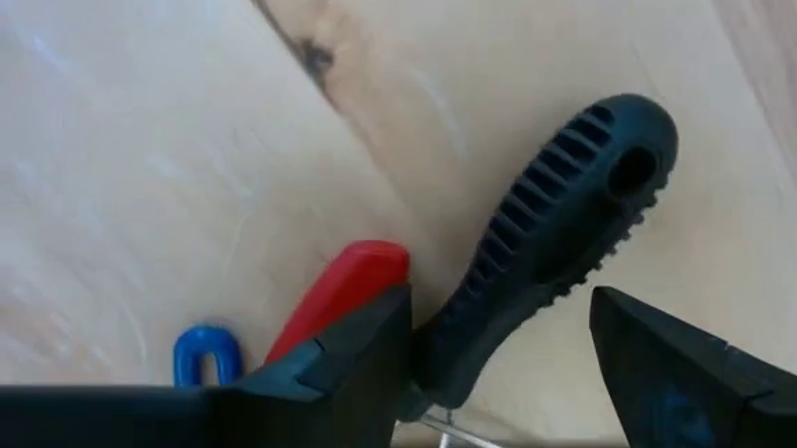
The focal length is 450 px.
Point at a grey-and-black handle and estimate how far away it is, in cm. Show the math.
Location: (580, 194)
Opposite edges: (488, 227), (566, 292)
Apparent size = √((566 − 488)² + (292 − 227)²) = 102 px
Physical size ≈ 2.1 cm
Depth = focal length × physical size ÷ apparent size = 450 × 2.1 ÷ 102 = 9.3 cm
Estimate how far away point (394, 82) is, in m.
0.10
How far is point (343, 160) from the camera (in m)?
0.11
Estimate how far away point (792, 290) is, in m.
0.13
